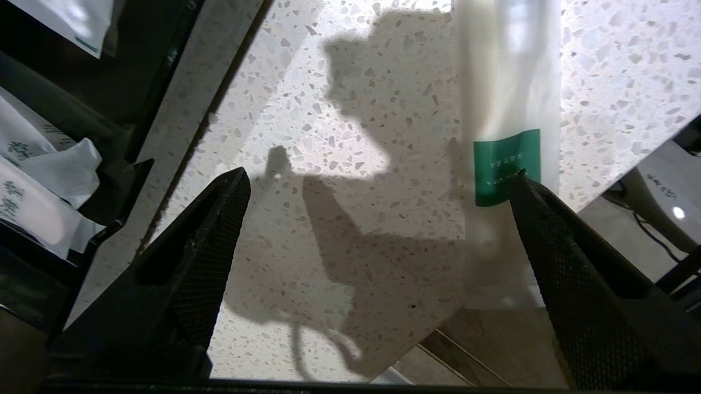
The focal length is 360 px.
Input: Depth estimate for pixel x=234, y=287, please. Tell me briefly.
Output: Close to 20.6 centimetres.
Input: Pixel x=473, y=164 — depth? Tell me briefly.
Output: Roughly 14.5 centimetres.
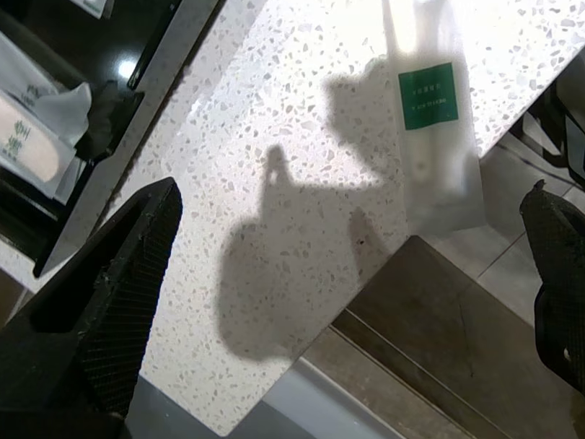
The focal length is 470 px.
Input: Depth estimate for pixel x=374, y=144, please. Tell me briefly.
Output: Close to 25.2 centimetres.
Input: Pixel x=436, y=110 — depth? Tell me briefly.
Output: Roughly 23.2 centimetres.
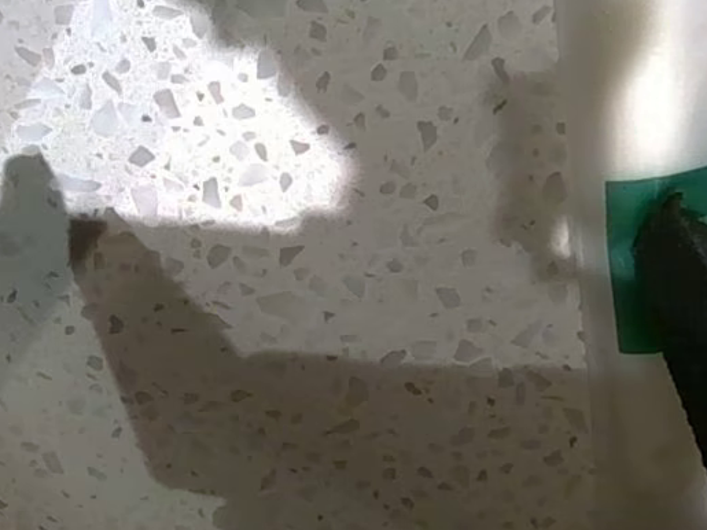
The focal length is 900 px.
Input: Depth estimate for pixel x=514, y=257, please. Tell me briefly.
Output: Close to 14.5 centimetres.
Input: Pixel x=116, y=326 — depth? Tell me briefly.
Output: Roughly 15.6 centimetres.
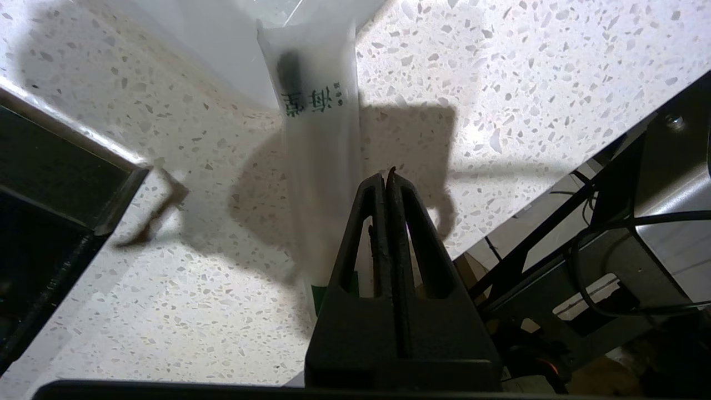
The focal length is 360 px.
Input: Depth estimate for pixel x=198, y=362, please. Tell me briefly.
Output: Close to 23.9 centimetres.
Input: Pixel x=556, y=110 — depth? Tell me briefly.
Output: Roughly 16.8 centimetres.
